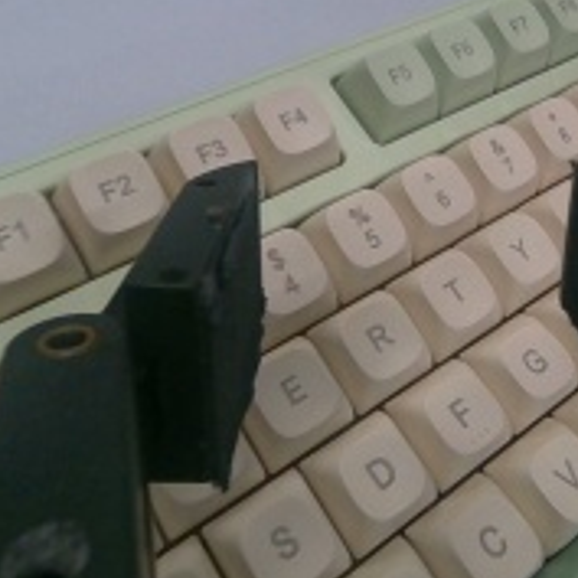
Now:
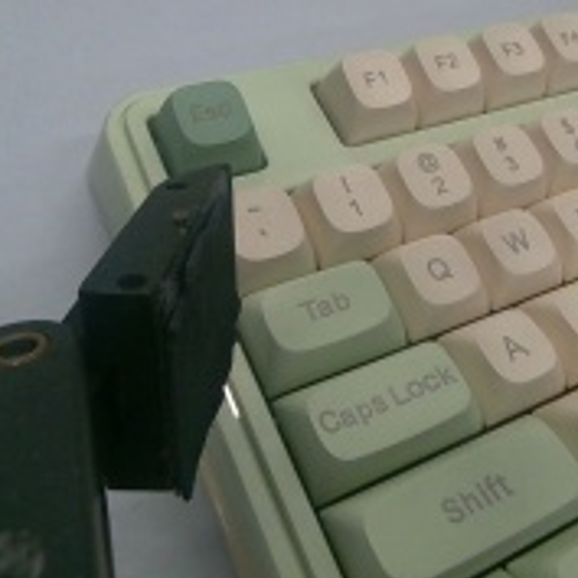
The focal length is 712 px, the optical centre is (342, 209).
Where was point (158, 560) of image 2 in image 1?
out of view
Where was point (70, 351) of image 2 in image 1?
on the gripper
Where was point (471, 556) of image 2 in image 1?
out of view
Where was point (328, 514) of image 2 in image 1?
out of view
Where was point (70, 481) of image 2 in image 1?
on the gripper
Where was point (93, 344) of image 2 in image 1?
on the gripper
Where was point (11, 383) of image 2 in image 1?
on the gripper
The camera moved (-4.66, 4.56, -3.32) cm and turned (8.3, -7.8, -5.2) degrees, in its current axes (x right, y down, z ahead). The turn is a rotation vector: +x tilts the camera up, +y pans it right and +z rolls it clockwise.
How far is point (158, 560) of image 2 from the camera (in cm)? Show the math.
In image 1: out of view, so can't triangulate
Depth by eye: about 12.3 cm
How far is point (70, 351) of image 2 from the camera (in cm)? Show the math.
In image 1: it moves with the camera, so can't triangulate
Depth by eye: about 6.6 cm
